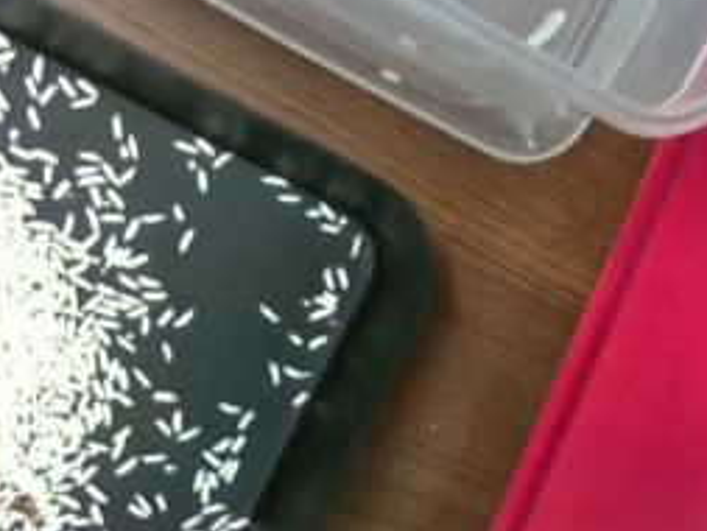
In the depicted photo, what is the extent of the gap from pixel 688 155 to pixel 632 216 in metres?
0.03

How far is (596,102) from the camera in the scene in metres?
0.17

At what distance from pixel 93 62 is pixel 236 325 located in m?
0.08

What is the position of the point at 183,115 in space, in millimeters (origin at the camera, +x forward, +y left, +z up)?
(264, 44, 41)

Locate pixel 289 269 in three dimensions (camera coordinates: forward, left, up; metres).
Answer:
(0.269, 0.017, -0.001)

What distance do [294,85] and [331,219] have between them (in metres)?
0.04

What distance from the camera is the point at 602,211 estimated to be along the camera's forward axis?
0.28m

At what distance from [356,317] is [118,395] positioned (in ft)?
0.22

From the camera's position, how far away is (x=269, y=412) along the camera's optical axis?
10.67 inches

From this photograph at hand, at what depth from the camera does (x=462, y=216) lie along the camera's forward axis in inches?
10.85

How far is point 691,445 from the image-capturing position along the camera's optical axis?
28.4 centimetres

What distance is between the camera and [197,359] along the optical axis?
0.881 feet

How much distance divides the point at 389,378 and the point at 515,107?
8.9 centimetres

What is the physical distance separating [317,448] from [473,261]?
7.2 centimetres

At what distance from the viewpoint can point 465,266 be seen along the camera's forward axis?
0.28 meters

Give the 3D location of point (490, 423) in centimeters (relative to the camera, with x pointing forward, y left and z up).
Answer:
(28.0, -4.3, -4.9)

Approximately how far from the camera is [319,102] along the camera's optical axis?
27.0 centimetres

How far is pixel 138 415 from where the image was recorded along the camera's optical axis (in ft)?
0.88
